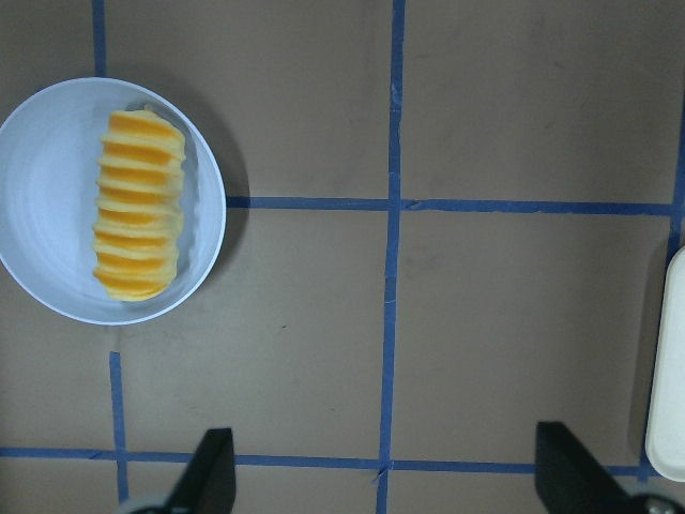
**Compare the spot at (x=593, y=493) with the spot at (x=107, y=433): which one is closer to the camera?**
spot at (x=593, y=493)

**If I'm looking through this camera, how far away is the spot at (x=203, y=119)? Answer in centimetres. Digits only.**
41.1

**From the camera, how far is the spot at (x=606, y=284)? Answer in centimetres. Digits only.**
42.3

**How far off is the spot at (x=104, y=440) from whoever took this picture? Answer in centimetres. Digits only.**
45.8

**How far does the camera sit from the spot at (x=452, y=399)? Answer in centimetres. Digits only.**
44.4

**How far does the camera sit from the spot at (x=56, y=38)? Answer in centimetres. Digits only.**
40.3

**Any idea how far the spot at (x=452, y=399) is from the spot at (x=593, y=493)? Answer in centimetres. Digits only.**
34.4

